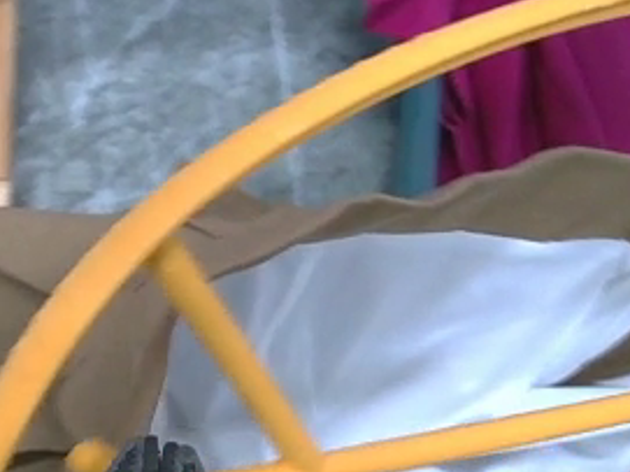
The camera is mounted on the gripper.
Question: Compute the depth of point (252, 108) in camera coordinates. Measure in cm.
Answer: 48.4

Question: What distance is point (321, 5) from the camera at, in cm?
Answer: 53.4

Question: How far does point (593, 189) lie from the point of view of this shot, in cm?
Answer: 29.8

Question: Tell me the distance from the viewpoint to point (149, 52). Measure in cm.
Answer: 47.6

Question: Compute the norm of the vector from point (33, 184) to point (593, 189). Measure in cm.
Answer: 24.7

Question: How far apart are point (321, 5) and point (149, 52) in real space, point to point, in cm?
Answer: 11.0

Question: Less than 90 cm from the camera: is that where point (33, 184) is?
Answer: Yes.

Question: Please estimate how far point (252, 108) lies from point (496, 375). Measure in cm.
Answer: 22.1

